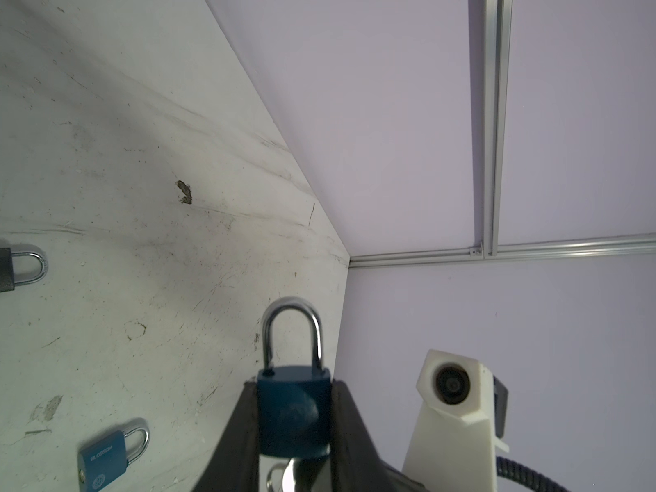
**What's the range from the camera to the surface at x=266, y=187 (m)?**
Roughly 0.524 meters

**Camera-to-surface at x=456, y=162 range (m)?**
Roughly 0.617 meters

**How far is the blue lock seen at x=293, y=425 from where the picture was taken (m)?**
Roughly 0.075 meters

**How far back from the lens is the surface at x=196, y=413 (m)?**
Roughly 0.343 meters

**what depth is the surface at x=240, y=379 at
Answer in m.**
Roughly 0.421 meters

